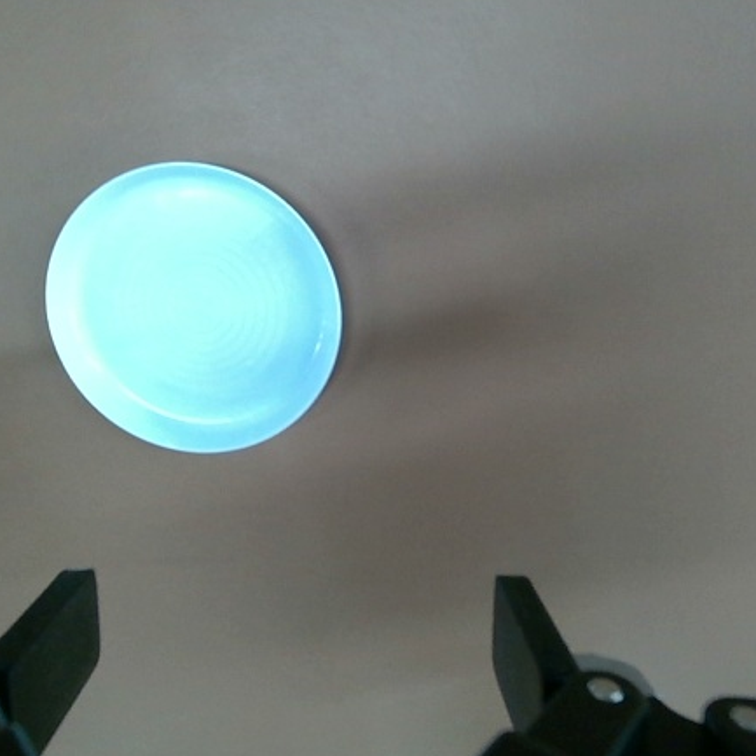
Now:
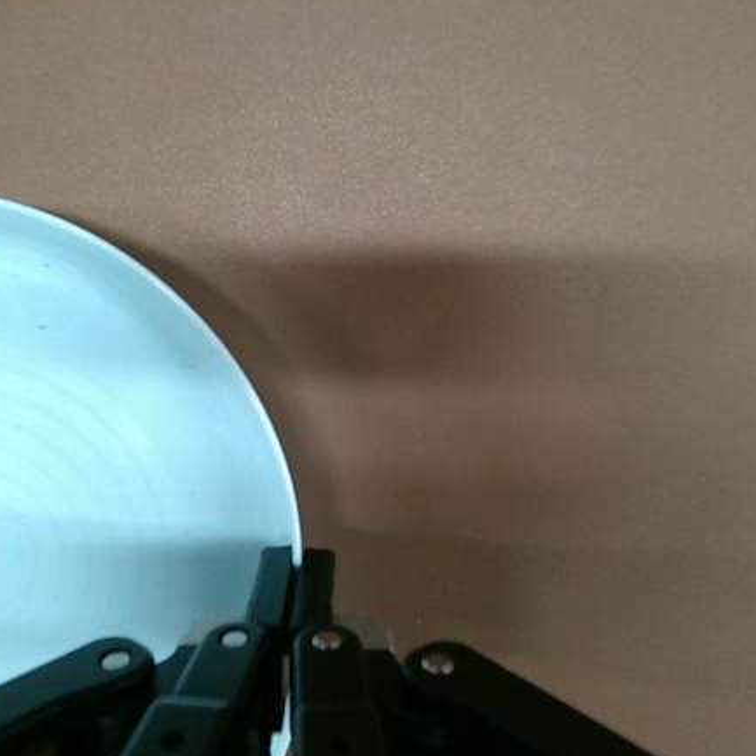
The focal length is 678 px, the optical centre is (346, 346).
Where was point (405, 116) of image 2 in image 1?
[286, 38]
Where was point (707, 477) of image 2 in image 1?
[452, 140]
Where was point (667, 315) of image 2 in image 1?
[412, 80]
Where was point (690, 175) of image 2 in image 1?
[400, 22]
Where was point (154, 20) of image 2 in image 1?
[178, 34]
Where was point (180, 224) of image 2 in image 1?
[216, 112]
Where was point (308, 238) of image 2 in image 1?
[266, 100]
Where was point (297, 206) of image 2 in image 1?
[258, 88]
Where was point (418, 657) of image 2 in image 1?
on the gripper
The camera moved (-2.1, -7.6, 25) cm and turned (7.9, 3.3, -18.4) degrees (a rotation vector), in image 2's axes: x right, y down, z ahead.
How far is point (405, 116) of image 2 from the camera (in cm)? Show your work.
Match in image 1: (286, 38)
Lens distortion: small
With the camera's turn undone = (286, 38) rotated by (-7.9, -3.3, 18.4) degrees = (332, 134)
Disparity in x = 332 − 405 = -73 px
Pixels from centre = 332 − 346 = -14 px
Depth = (focal length × move right − pixels from centre × move ahead) / disparity = (678 × (-2.1) − (-14) × 25) / (-73) = (-1423.8 − (-350)) / (-73) = -1073.8 / (-73) = 14.7 cm
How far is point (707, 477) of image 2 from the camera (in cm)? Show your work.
Match in image 1: (452, 140)
Lens distortion: small
With the camera's turn undone = (452, 140) rotated by (-7.9, -3.3, 18.4) degrees = (453, 274)
Disparity in x = 453 − 707 = -254 px
Pixels from centre = 453 − 346 = 107 px
Depth = (focal length × move right − pixels from centre × move ahead) / disparity = (678 × (-2.1) − 107 × 25) / (-254) = (-1423.8 − 2675) / (-254) = -4098.8 / (-254) = 16.1 cm
